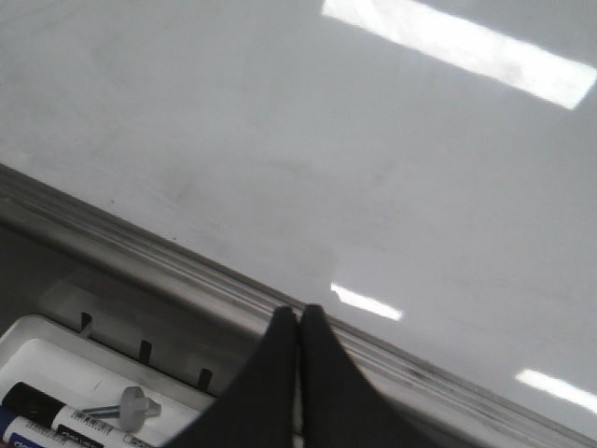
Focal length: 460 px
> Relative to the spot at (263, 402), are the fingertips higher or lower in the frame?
higher
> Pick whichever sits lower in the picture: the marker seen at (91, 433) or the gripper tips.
the marker seen at (91, 433)
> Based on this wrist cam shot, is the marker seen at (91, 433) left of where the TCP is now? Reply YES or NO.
YES
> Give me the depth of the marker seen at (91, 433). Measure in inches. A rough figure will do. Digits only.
10
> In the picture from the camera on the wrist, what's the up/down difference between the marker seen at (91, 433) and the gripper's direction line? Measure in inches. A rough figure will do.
down: 6
